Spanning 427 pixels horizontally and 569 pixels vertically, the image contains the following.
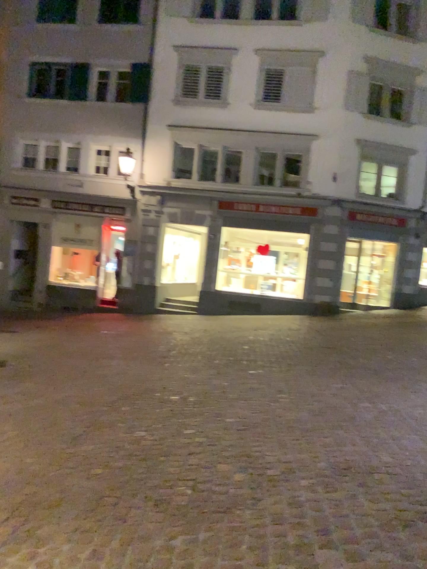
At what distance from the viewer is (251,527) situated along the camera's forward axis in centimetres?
232

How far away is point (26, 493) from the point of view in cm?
276

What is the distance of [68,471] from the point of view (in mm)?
3070

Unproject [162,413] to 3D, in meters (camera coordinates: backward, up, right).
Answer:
(-4.30, -1.23, -0.46)

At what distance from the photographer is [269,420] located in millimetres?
4086

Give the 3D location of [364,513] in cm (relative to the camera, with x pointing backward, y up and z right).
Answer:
(-244, -122, 79)

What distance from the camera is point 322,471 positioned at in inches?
118

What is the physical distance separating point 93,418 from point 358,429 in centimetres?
226

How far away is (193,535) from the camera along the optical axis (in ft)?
7.42

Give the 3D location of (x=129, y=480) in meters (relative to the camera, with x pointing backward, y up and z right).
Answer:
(-2.91, -1.25, -0.52)

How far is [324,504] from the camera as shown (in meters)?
2.55

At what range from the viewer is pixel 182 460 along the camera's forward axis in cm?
322

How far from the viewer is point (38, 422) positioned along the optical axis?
160 inches

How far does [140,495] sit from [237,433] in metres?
1.22
